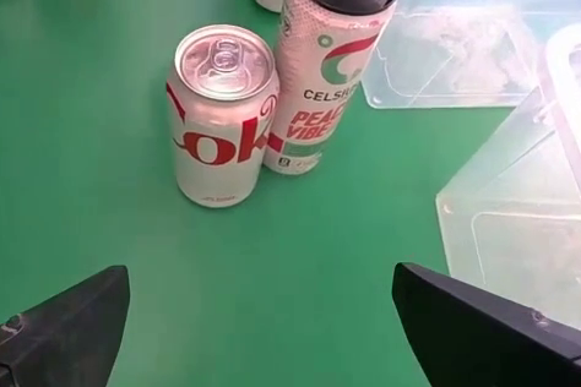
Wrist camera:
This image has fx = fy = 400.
Query: Is the silver-white can at pixel (220, 113) too wide to fit in the gripper, which opens to 120 millimetres?
Result: No
Query: Please state how far the silver-white can at pixel (220, 113) has to travel left/right, up/down and forward/back, in directions relative to the camera, to get to the taller slim white can at pixel (325, 80). Measure in millimeters. Use signs: + is right and up and forward.
Result: +59, +23, +16
